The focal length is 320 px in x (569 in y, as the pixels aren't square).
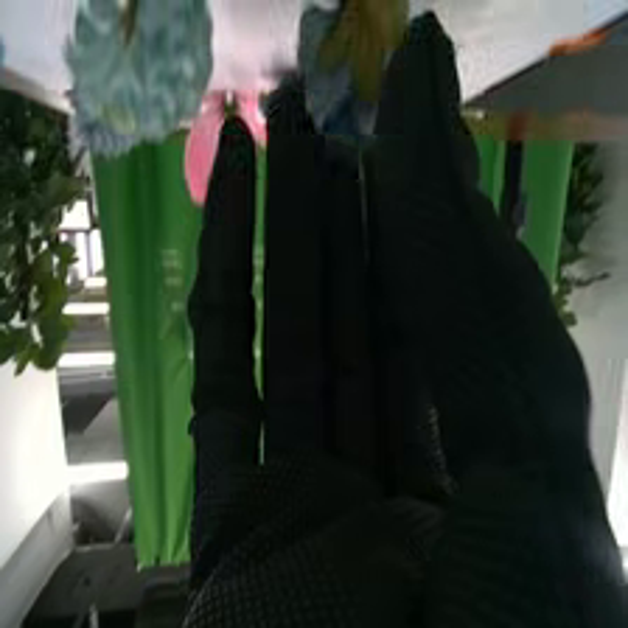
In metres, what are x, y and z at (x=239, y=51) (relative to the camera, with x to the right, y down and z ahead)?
(-0.040, -0.075, 0.162)

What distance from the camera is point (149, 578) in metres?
2.403

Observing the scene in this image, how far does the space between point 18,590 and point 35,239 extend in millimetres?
1348

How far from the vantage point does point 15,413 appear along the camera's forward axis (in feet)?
7.346

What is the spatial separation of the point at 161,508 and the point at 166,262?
60.5 cm

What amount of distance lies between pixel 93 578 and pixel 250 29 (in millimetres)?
3066

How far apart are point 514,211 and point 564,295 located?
3.029 m

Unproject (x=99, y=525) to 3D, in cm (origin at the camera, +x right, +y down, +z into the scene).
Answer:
(-187.7, 103.8, 270.9)

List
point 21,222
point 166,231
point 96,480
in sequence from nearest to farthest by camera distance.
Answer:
point 166,231 → point 21,222 → point 96,480

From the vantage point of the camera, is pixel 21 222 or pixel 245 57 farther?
pixel 21 222

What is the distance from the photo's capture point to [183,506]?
4.541 feet

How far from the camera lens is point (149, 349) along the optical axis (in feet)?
4.282

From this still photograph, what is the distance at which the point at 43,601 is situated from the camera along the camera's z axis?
89.08 inches

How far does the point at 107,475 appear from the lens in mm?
2698

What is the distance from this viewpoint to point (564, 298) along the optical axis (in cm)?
278.0

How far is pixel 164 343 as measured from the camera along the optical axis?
1.301 m

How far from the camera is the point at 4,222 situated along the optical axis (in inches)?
81.87

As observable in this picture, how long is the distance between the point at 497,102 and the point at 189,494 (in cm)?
144.5

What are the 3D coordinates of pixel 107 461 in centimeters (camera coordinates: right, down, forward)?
(-180.9, 72.7, 271.9)

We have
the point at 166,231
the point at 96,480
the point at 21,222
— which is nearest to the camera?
the point at 166,231

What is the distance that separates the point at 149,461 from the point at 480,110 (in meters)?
1.445

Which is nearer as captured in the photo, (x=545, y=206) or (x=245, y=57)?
(x=245, y=57)

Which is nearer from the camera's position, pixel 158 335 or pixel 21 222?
pixel 158 335
